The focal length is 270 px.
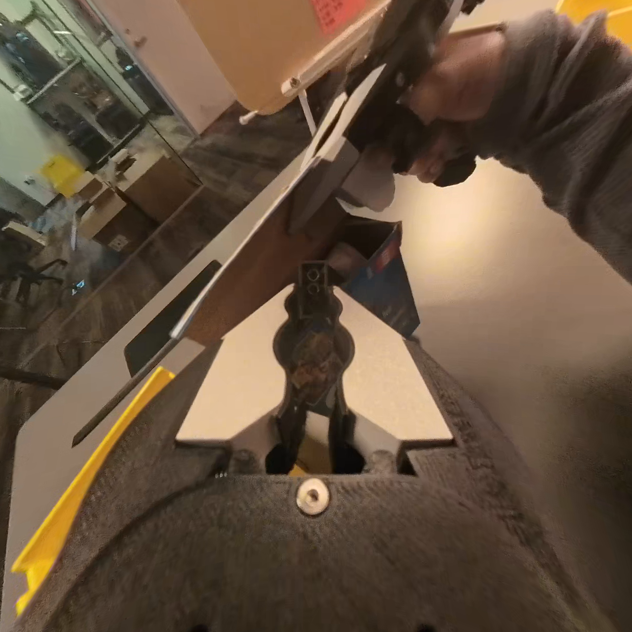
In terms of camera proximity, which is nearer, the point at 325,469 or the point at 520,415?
the point at 520,415

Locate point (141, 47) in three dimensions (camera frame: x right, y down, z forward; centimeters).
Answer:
(-181.3, -277.9, 274.8)

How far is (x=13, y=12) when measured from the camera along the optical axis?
137.65 inches

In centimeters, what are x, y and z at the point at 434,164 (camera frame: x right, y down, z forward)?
(8.8, -11.2, 19.7)

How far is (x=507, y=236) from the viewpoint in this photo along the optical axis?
1.028 feet

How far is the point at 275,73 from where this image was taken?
379mm

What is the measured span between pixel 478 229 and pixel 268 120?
2998 millimetres

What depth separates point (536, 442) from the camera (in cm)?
21.7

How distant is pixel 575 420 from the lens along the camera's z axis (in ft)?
0.701

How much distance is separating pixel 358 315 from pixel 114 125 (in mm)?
6442

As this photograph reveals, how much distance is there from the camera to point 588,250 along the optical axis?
0.270 m

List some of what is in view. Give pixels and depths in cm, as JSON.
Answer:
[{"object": "small dark grey toy brick", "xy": [312, 285], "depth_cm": 13.5}]

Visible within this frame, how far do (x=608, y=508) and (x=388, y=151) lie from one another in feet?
0.940

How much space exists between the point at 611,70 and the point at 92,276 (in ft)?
11.398

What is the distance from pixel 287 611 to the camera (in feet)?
0.125

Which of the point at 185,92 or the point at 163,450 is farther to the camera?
the point at 185,92

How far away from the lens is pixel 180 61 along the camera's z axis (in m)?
2.965

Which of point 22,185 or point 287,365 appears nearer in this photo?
point 287,365
